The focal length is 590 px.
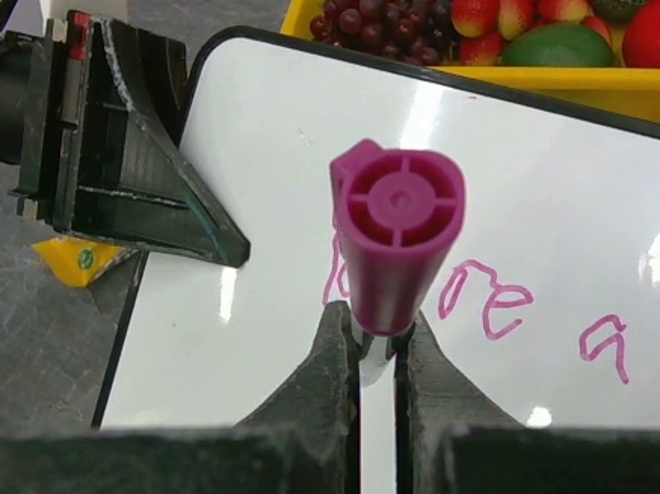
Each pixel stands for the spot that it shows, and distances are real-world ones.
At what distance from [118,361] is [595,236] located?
242 mm

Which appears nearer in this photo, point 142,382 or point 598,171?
point 598,171

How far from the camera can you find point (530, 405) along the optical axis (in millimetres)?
227

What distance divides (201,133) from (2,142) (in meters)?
0.092

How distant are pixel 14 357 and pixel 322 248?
0.953ft

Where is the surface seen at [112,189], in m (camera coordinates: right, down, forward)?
(-0.102, -0.027, 0.290)

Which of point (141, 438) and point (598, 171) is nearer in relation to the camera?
point (141, 438)

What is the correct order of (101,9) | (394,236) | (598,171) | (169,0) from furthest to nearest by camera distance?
(169,0)
(101,9)
(598,171)
(394,236)

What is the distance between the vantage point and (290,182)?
278mm

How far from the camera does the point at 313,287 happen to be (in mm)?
271

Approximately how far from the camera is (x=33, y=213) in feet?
0.902

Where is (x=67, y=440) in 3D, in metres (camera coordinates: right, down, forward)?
(-0.016, 0.012, 0.038)

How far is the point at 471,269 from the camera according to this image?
0.240m

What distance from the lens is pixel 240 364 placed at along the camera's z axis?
0.935 feet

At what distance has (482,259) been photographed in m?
0.239

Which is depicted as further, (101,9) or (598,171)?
(101,9)

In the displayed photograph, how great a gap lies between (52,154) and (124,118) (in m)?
0.035

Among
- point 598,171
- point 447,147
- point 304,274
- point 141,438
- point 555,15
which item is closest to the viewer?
point 141,438

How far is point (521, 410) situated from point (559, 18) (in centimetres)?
35.5

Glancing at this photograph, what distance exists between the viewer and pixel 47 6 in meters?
0.267

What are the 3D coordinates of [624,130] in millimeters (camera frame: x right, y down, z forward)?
(113, -45, 215)

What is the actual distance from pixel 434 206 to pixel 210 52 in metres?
0.266

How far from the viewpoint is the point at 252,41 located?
289 millimetres
